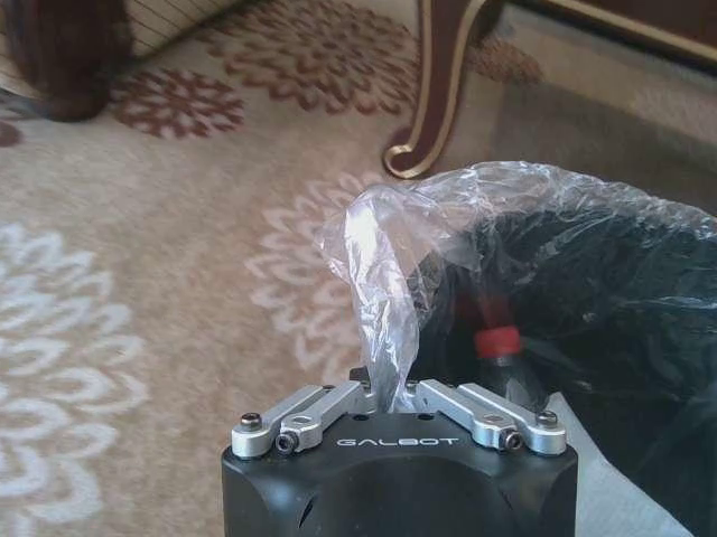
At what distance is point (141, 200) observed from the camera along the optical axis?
0.60 meters

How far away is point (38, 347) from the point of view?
44.5cm

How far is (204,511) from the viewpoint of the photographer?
0.38 m

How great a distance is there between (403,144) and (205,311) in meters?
0.41

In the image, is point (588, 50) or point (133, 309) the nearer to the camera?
point (133, 309)

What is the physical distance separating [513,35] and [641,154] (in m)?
0.58

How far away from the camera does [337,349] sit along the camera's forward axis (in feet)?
1.69

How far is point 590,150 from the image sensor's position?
0.97 metres

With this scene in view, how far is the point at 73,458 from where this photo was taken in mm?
389

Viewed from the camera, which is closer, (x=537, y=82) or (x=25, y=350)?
(x=25, y=350)

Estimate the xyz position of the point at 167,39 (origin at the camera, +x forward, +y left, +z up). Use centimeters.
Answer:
(79.4, 34.8, 42.5)

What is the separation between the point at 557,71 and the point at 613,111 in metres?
0.20

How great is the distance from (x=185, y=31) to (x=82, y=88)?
292 millimetres

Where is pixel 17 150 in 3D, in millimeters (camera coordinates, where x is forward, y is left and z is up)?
(610, 477, 172)

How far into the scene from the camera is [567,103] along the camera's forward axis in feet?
3.60

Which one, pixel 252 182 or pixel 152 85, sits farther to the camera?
pixel 152 85

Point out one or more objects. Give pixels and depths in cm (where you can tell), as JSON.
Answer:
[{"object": "carved table leg", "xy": [437, 91], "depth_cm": 63.6}, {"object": "bin", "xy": [627, 337]}, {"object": "pale sheet", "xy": [611, 487]}, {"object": "red cap", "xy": [495, 341]}]

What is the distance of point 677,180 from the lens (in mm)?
963
